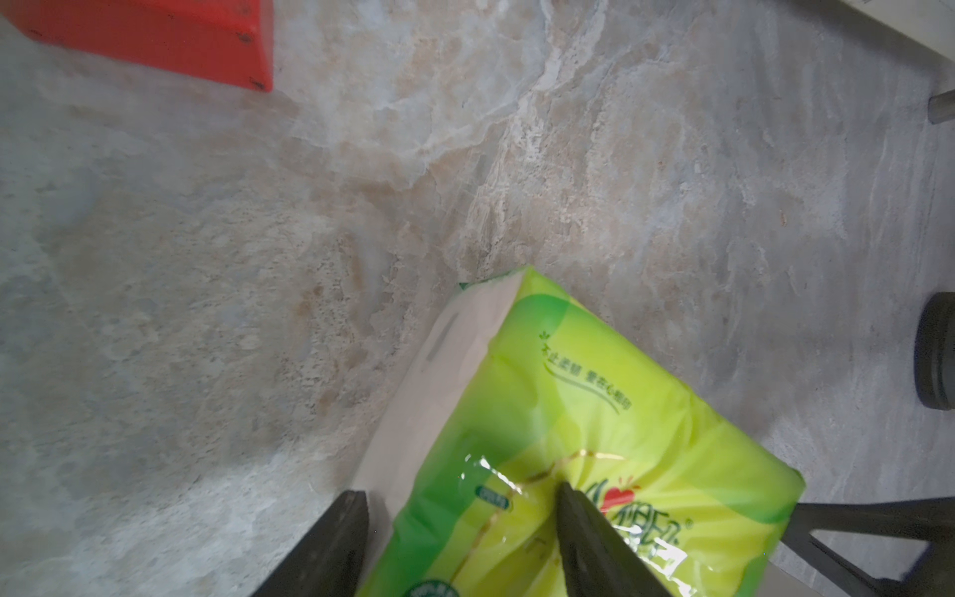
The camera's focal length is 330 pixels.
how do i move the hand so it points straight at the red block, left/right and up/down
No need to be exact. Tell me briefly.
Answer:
Shift it 64mm to the left and 107mm up.
